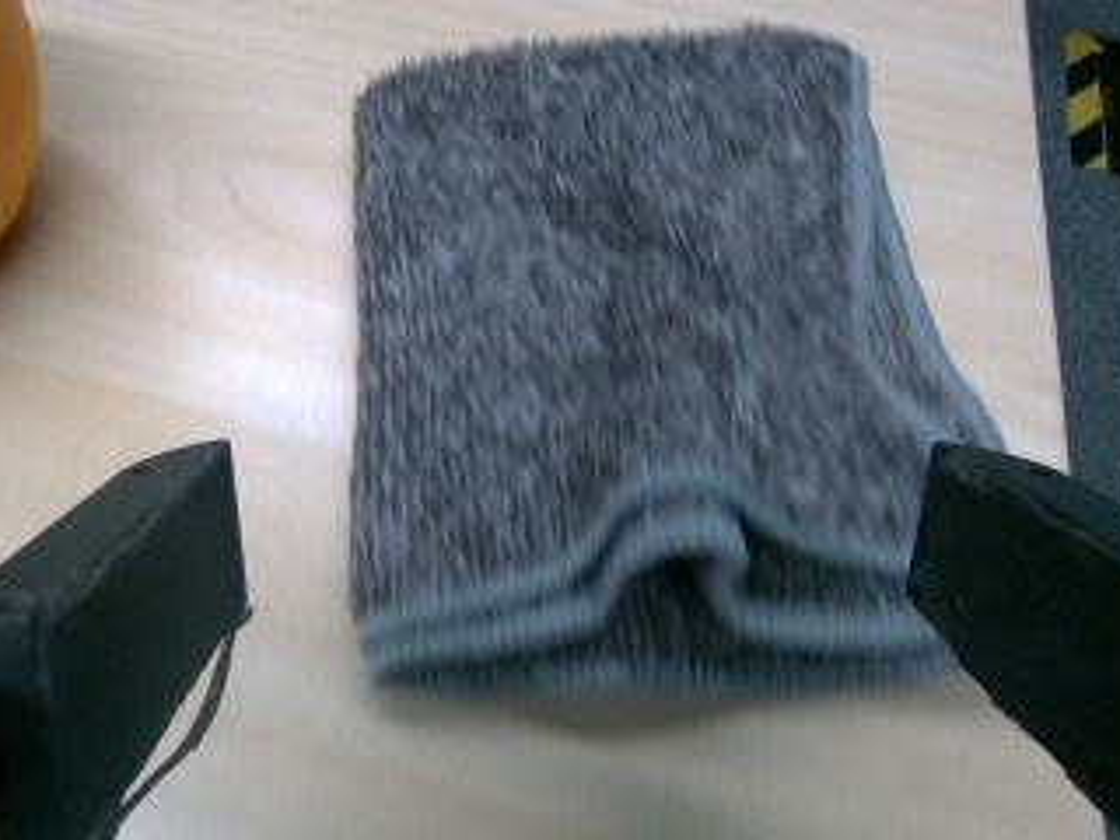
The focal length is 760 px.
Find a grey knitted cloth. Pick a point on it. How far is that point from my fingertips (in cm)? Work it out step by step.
Where the fingertips would meet: at (570, 464), depth ≈ 11.2 cm
Grey knitted cloth: at (663, 397), depth ≈ 13.4 cm
Ahead = object depth - fingertip depth = 13.4 - 11.2 = 2.2 cm
Right of the fingertips ≈ 1.8 cm
Down from the fingertips ≈ -1.0 cm
Distance = √(ahead² + right² + down²) = √(2.2² + 1.8² + (-1.0)²) = 3.0 cm
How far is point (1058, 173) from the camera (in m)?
1.126
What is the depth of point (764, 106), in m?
0.177
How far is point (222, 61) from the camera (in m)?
0.227
